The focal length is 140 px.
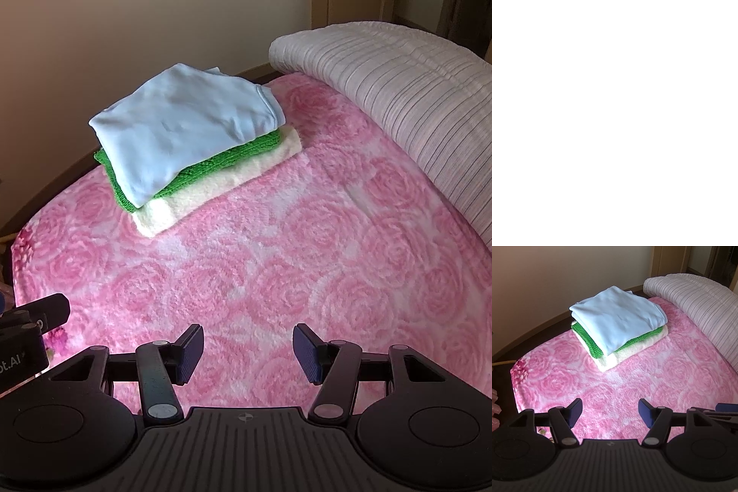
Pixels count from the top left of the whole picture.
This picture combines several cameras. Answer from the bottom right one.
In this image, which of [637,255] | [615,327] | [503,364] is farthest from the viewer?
[637,255]

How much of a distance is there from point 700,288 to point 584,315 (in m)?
0.67

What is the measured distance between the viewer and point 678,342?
0.56 m

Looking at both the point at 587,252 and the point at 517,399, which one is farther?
the point at 587,252

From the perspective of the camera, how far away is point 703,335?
1.933 ft

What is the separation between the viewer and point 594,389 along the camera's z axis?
1.475ft

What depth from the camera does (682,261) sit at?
4.822 feet

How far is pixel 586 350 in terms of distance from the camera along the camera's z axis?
1.670 ft

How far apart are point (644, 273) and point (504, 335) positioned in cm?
179.1

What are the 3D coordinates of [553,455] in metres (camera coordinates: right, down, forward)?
(-0.026, 0.037, 0.047)

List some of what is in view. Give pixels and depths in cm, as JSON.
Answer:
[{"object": "light blue garment", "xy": [617, 319], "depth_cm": 41.0}, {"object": "cream towel", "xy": [632, 352], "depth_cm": 48.6}, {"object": "pink blanket", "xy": [632, 390], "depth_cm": 46.0}, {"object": "green knit", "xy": [594, 346], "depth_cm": 41.8}, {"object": "rolled striped quilt", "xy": [714, 312], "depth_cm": 50.7}, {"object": "beige wall", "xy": [518, 284], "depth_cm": 80.0}]

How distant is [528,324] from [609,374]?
3.853ft

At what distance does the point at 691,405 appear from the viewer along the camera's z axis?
1.447 ft

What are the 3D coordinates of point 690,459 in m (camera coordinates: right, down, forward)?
(0.032, 0.038, 0.044)

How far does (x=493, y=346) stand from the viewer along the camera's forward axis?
1015 millimetres

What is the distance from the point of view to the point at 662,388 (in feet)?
1.54

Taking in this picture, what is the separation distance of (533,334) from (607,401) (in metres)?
1.26

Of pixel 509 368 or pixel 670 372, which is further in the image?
pixel 509 368
